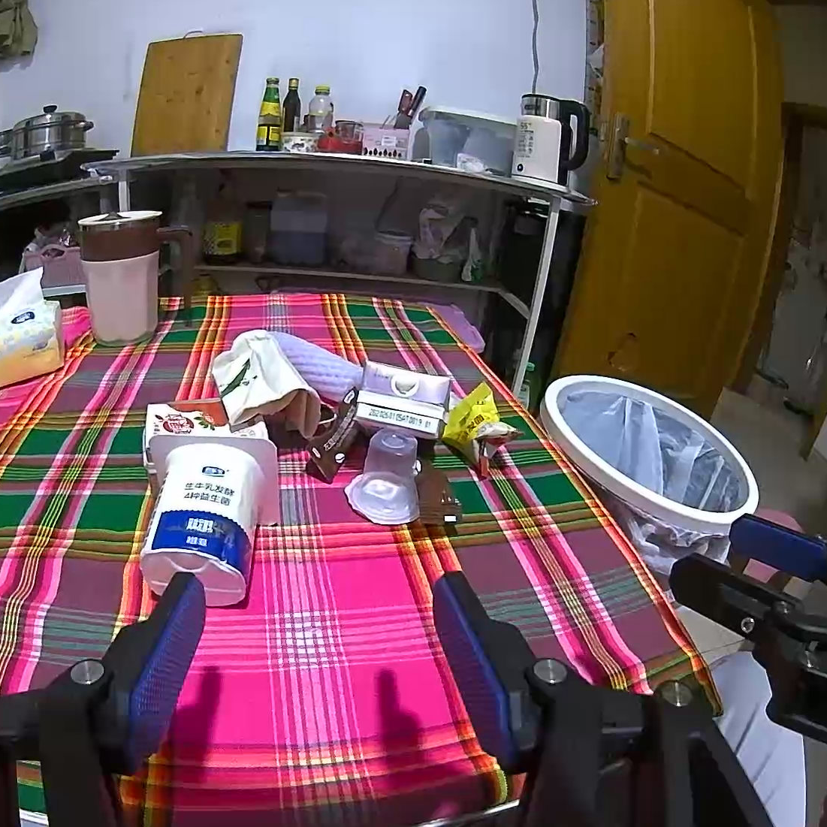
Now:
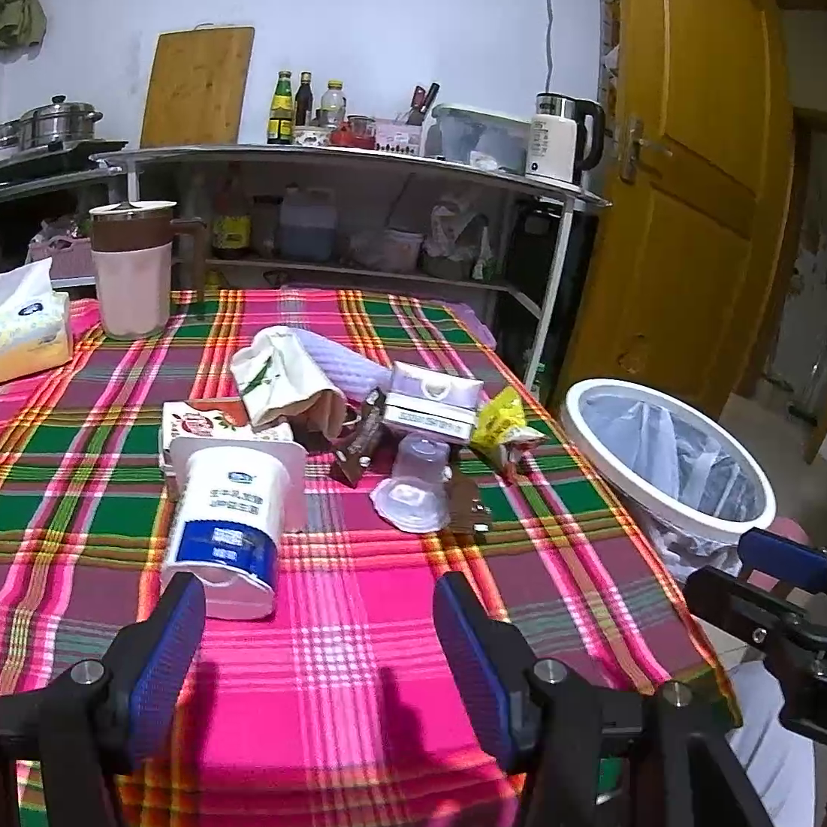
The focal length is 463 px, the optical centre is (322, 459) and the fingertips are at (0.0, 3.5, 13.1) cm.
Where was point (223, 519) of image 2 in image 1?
[196, 509]
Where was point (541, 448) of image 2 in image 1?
[515, 443]
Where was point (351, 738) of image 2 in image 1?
[321, 717]
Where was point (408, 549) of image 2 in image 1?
[380, 540]
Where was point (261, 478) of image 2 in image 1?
[233, 472]
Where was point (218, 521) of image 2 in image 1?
[190, 511]
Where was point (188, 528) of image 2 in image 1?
[163, 518]
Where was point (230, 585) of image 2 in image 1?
[202, 571]
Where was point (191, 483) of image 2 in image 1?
[169, 478]
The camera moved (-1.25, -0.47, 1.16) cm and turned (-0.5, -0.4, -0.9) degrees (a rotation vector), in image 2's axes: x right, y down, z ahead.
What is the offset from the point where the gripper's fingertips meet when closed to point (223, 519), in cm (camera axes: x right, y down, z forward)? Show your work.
Same point in image 1: (196, 509)
Lens distortion: too large to triangulate
Depth by eye ≈ 17.4 cm
Right of the camera = (x − centre x) × depth / focal length = (223 − 322) × 17.4 / 463 = -3.7 cm
Down from the camera = (y − centre y) × depth / focal length = (519 − 459) × 17.4 / 463 = 2.3 cm
Offset = (right, down, depth) − fingertips = (-3.7, 2.3, 17.4) − (0.0, 3.5, 13.1) = (-3.7, -1.2, 4.3) cm
Is that point where the fingertips would close? no
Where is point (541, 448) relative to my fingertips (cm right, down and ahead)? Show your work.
Same point in image 1: (515, 443)
Lens distortion: too large to triangulate
Depth by eye ≈ 31.9 cm
Right of the camera ≈ 16.4 cm
Down from the camera ≈ -0.8 cm
Offset = (right, down, depth) − fingertips = (16.4, -0.8, 31.9) − (0.0, 3.5, 13.1) = (16.4, -4.3, 18.8) cm
Is that point where the fingertips would close? no
